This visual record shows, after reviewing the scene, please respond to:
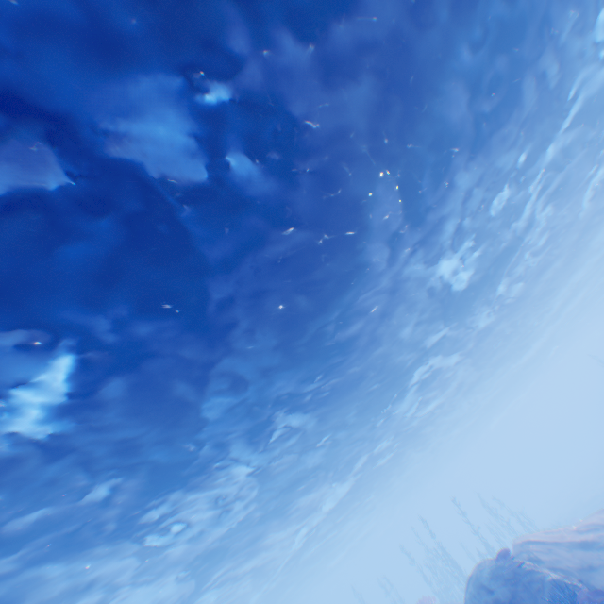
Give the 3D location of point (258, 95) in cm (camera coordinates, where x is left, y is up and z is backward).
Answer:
(87, 410, -601)

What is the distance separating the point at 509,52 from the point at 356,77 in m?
5.69

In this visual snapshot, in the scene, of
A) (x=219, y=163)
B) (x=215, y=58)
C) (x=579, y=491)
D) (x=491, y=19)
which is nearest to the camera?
(x=215, y=58)

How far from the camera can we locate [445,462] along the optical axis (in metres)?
54.8

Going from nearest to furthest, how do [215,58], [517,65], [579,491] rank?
1. [215,58]
2. [517,65]
3. [579,491]

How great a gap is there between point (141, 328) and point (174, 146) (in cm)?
431

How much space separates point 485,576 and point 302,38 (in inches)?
647

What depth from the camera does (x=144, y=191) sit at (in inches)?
232

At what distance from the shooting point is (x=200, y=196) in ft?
21.3

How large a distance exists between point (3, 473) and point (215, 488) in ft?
27.9

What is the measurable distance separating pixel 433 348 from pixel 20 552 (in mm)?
20330

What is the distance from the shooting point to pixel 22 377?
6.61 meters

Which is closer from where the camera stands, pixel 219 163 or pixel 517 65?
pixel 219 163

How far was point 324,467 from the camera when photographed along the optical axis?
2059cm

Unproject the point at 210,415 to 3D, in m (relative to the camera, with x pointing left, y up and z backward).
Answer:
(3.28, -4.09, -10.87)

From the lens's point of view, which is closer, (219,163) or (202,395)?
(219,163)

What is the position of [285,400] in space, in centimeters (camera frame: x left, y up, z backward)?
(71, -426, -1303)

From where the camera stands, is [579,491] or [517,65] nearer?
[517,65]

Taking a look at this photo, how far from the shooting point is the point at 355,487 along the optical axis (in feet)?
93.5

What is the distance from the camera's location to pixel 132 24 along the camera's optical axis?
15.0 ft

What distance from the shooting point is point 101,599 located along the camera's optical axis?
46.5 feet

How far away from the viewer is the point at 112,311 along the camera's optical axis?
6.87 meters

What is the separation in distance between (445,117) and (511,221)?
8705mm
